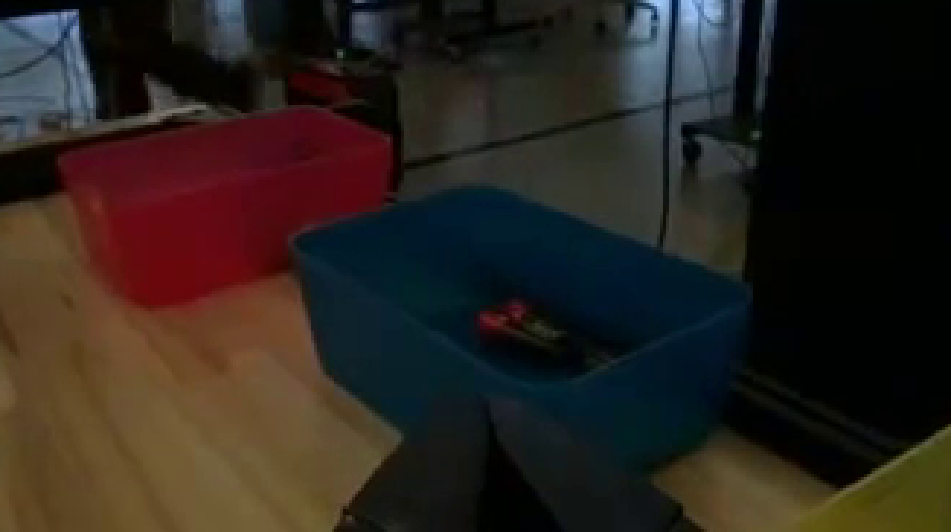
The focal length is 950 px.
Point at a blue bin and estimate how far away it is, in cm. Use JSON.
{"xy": [402, 268], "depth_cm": 49.2}
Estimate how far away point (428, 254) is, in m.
0.500
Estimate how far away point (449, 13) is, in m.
4.887
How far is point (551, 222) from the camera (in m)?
0.471
